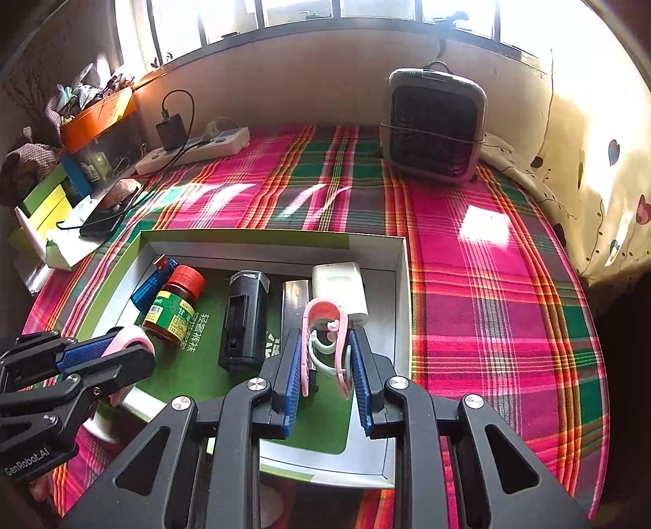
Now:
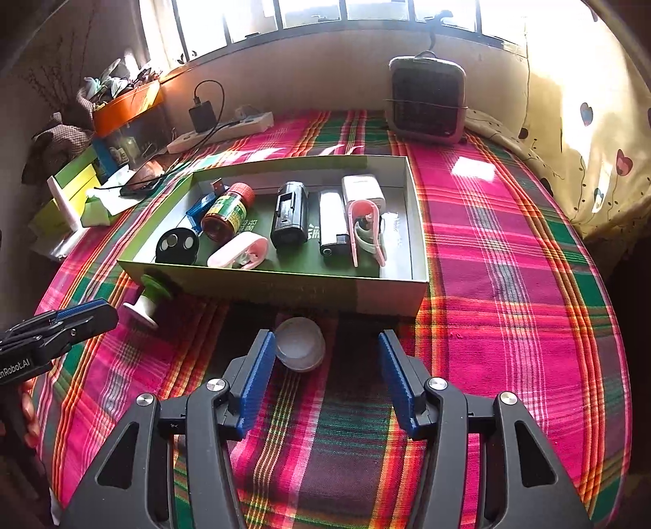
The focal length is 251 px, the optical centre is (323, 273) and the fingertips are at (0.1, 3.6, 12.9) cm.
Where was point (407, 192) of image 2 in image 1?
[399, 282]
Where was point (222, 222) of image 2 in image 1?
[162, 334]
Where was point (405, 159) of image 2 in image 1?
[400, 234]
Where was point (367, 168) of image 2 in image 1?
[349, 251]
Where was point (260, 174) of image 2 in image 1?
[215, 244]
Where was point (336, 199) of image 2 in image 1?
[304, 299]
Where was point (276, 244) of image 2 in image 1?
[227, 369]
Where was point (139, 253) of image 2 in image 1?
[95, 333]
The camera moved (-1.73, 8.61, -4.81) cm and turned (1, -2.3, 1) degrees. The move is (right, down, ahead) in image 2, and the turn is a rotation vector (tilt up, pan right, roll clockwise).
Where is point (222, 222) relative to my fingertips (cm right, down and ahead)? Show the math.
Match in image 1: (162, 334)
Lens distortion: too large to triangulate
Depth ~ 18.9 cm
Right of the camera ~ -8.2 cm
Down from the camera ~ -4.1 cm
From the fingertips = (right, down, depth) - fingertips = (-8.2, -4.1, 18.9) - (0.1, 3.6, 12.9) = (-8.3, -7.7, 6.0) cm
Between the fingers? no
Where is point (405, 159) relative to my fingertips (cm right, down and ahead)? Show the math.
Match in image 1: (400, 234)
Lens distortion: too large to triangulate
Depth ~ 20.5 cm
Right of the camera ~ 7.5 cm
Down from the camera ~ -10.5 cm
From the fingertips = (right, down, depth) - fingertips = (7.5, -10.5, 20.5) - (0.1, 3.6, 12.9) = (7.4, -14.1, 7.6) cm
Between the fingers? no
